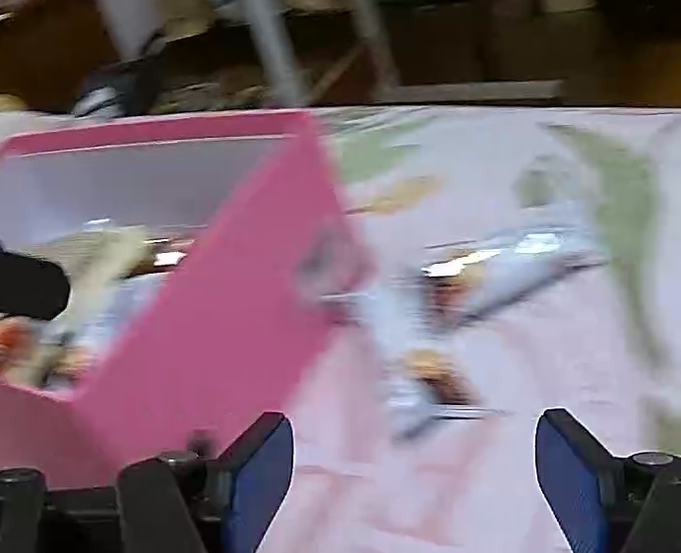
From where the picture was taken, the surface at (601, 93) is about 137.4 cm away.
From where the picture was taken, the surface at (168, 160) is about 46.6 cm away.
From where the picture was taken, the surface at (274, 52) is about 115.2 cm away.
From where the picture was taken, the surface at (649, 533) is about 7.5 cm away.
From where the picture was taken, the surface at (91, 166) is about 50.6 cm away.
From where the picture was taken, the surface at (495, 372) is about 35.1 cm away.
